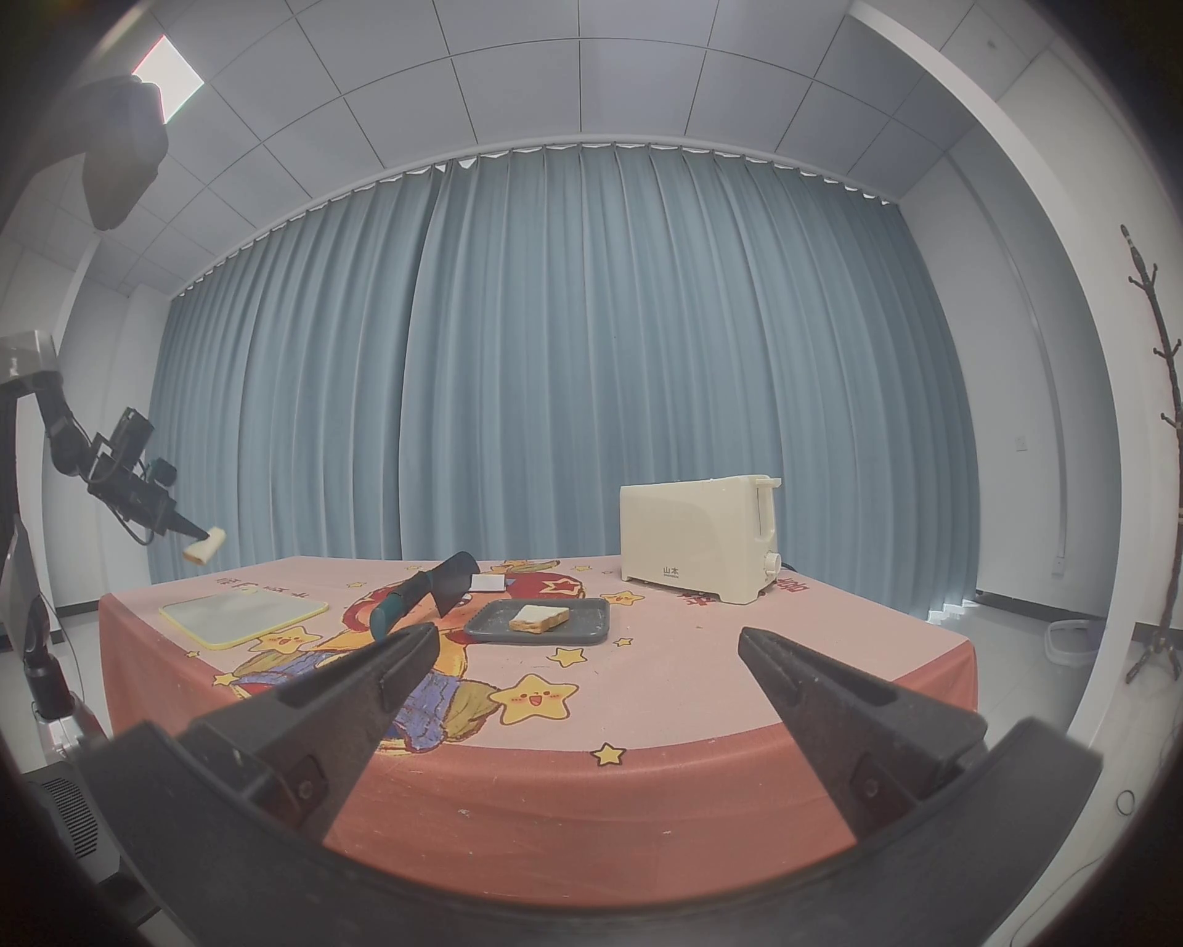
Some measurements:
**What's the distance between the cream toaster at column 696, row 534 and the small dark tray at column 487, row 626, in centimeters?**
It's about 28.4cm.

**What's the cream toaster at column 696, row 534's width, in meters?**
Roughly 0.149m.

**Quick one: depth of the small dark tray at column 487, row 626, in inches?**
The camera is 13.1in from the small dark tray at column 487, row 626.

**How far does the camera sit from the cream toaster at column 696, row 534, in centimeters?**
I'd say 41.0cm.

